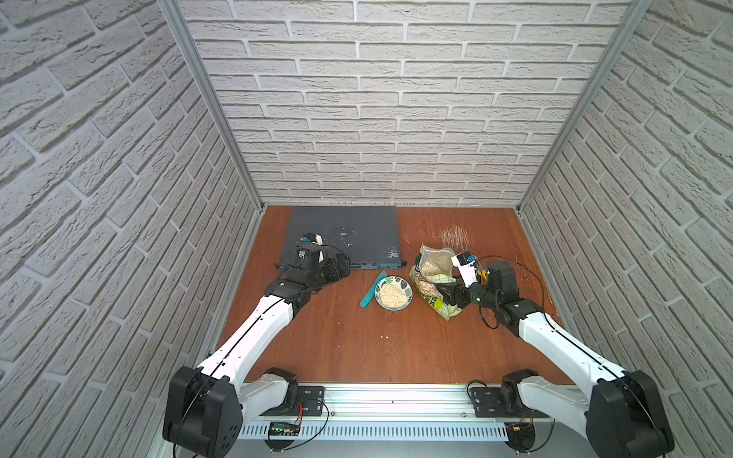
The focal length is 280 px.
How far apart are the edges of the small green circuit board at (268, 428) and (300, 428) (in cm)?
8.9
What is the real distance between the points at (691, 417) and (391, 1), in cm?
119.1
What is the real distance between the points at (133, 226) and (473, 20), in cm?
98.9
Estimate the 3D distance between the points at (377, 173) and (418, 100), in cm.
33.3
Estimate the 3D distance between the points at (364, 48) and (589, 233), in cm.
89.0
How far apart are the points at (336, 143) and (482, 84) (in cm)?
52.6
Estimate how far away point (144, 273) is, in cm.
65.3
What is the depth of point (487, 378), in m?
0.804
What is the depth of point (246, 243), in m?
1.153
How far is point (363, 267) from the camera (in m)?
1.023
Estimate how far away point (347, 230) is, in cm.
109.2
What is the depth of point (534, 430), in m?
0.720
